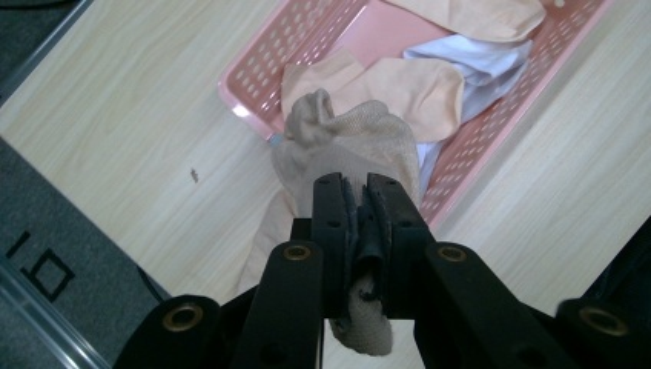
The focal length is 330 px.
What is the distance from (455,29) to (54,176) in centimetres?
45.5

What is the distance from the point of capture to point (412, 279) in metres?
0.082

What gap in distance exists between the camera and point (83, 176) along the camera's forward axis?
359 millimetres

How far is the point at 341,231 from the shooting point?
81 millimetres

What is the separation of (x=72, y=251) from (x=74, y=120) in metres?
0.831

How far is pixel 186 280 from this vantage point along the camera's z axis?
0.350 m

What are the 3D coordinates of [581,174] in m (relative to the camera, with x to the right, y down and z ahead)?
(0.261, -0.011, 0.338)

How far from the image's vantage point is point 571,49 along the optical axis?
260 millimetres

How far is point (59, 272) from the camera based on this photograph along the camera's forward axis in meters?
0.984

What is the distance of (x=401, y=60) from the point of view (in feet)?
1.077

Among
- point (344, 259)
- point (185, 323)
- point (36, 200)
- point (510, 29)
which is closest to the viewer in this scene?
point (185, 323)

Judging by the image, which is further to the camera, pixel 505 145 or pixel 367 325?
pixel 505 145

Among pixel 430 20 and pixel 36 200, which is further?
pixel 36 200

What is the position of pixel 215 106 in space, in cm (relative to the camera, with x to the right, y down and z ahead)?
(-11.8, -8.3, 35.6)

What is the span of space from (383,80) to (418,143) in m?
0.071

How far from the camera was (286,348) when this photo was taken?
49mm

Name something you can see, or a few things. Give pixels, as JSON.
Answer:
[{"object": "limp knit beige sock", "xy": [349, 145]}]

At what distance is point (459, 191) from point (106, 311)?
1.097m
